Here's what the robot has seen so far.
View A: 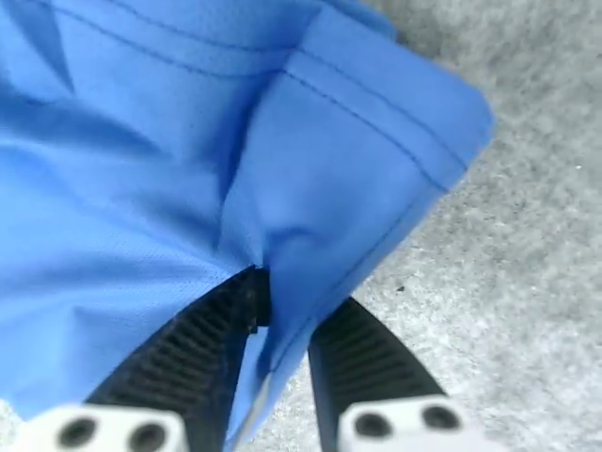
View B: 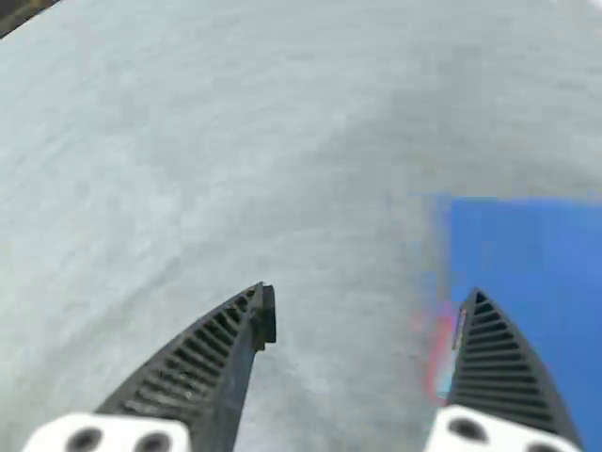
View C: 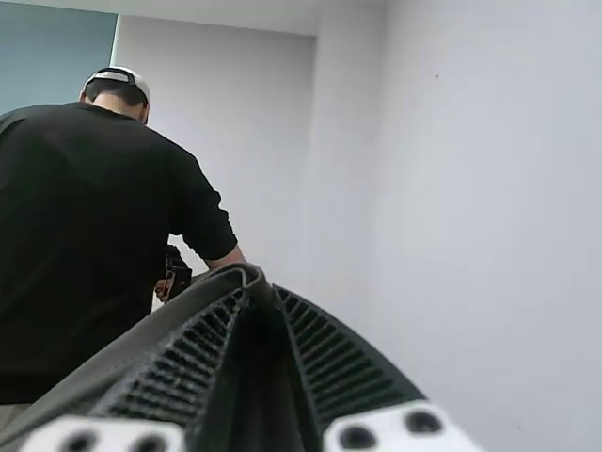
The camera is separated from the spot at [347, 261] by 115.0 centimetres.
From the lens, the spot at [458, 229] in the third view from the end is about 13.2 centimetres away.
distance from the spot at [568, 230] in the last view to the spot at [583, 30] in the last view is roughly 21.7 centimetres
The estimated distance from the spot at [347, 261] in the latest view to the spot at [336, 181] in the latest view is 22.0 centimetres.
